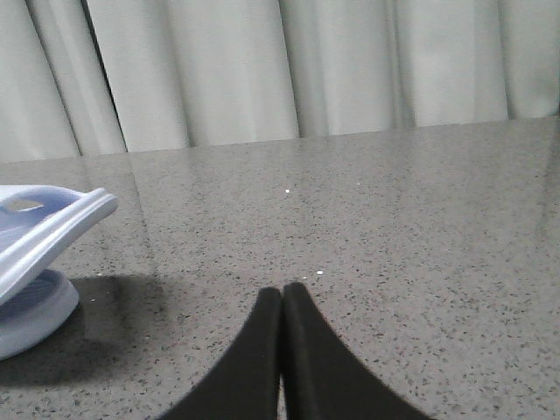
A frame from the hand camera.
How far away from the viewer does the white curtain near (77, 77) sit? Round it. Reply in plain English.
The z-distance from the camera to the white curtain near (77, 77) is 25 inches.

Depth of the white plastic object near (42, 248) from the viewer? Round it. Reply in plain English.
The depth at the white plastic object near (42, 248) is 8 inches.

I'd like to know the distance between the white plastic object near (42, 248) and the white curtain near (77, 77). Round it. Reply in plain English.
The estimated distance from the white curtain near (77, 77) to the white plastic object near (42, 248) is 20 inches.

